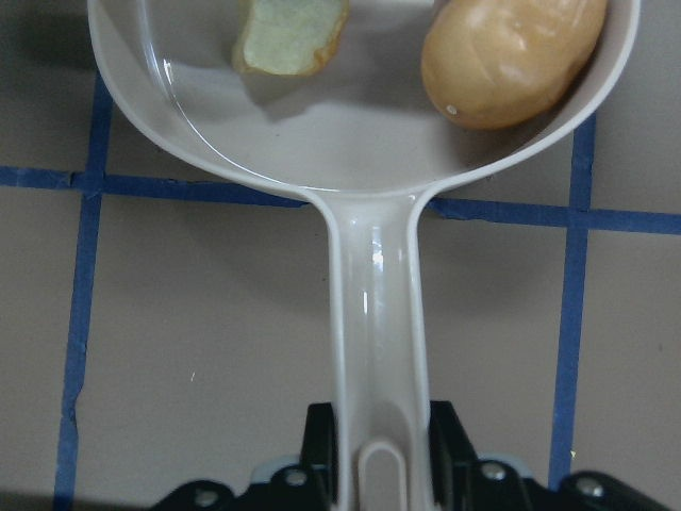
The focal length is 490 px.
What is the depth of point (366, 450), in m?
0.15
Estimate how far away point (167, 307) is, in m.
0.24
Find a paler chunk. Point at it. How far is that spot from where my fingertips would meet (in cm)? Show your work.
Where the fingertips would meet: pixel (379, 433), depth ≈ 16.0 cm
Paler chunk: pixel (289, 32), depth ≈ 21.6 cm
Forward = object depth − fingertip depth = 21.6 − 16.0 = 5.6 cm
Right of the fingertips ≈ -3.5 cm
Down from the fingertips ≈ -15.5 cm
Straight-line distance = √(forward² + right² + down²) = √(5.6² + (-3.5)² + (-15.5)²) = 16.8 cm
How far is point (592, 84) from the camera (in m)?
0.19
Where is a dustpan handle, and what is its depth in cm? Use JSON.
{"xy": [372, 320], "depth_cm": 15.8}
